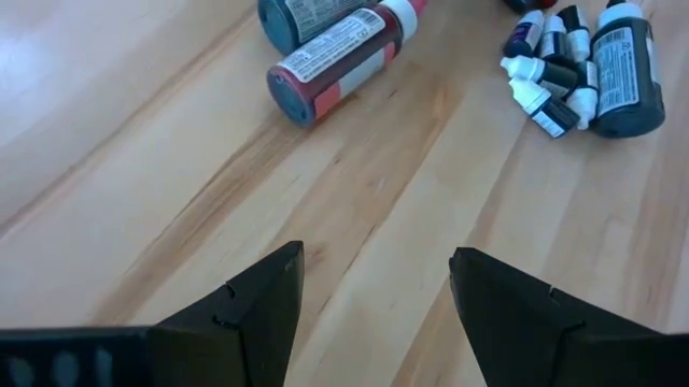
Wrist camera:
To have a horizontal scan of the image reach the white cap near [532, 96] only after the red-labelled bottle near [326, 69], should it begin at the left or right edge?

Left

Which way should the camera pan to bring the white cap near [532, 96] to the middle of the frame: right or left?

Right

